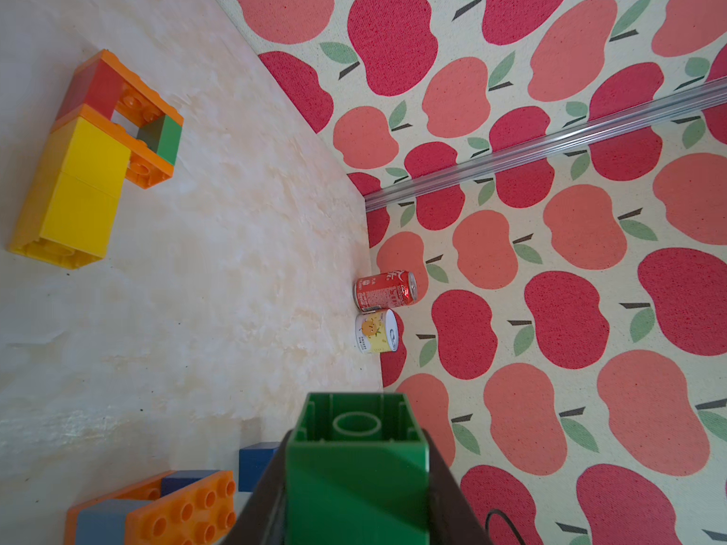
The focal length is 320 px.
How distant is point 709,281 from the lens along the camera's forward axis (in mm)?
598

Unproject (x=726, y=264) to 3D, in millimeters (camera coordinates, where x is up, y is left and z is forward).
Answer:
(15, -666, 595)

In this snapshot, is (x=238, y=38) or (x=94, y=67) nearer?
(x=94, y=67)

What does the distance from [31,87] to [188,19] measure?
210mm

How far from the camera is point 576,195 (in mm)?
722

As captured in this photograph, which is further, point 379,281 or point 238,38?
point 379,281

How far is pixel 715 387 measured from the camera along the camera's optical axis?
21.97 inches

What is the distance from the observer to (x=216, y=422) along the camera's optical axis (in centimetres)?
27.5

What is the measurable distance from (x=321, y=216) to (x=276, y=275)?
191mm

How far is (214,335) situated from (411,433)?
0.257 m

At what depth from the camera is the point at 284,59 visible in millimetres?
508

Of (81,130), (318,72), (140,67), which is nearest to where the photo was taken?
(81,130)

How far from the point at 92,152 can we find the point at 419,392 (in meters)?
0.698

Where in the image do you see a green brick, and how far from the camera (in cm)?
(358, 471), 7.1 cm

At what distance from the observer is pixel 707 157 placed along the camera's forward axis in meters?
0.651

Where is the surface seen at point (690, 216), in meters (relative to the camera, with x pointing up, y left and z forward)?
(0.103, -0.643, 0.635)

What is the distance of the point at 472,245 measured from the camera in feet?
2.551

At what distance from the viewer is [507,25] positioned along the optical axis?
0.514 metres
